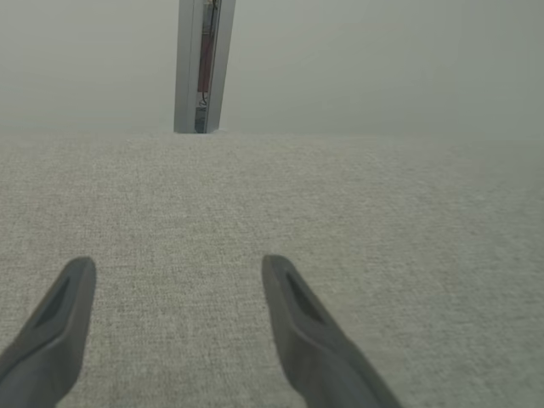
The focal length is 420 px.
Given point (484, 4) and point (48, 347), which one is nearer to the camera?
point (48, 347)

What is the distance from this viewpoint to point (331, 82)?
2.088 ft

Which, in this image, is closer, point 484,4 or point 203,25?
point 203,25

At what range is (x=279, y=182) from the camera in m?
0.264

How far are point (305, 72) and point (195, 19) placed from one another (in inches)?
6.66

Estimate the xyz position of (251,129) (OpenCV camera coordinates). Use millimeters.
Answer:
(-33, -111, 640)

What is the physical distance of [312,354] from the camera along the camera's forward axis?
0.077 meters

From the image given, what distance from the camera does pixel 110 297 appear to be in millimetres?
157

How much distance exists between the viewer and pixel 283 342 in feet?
0.280

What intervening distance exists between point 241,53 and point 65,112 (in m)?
0.251

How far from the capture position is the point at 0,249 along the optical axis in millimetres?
169

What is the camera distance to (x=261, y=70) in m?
0.598

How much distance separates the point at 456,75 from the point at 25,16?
59.4cm

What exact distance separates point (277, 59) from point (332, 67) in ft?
0.266

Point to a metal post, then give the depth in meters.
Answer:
(202, 25), 0.544 meters

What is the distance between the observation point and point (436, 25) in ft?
2.077

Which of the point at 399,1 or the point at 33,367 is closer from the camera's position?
the point at 33,367

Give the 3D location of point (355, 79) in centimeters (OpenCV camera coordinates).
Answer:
(11.5, -17.6, 64.4)
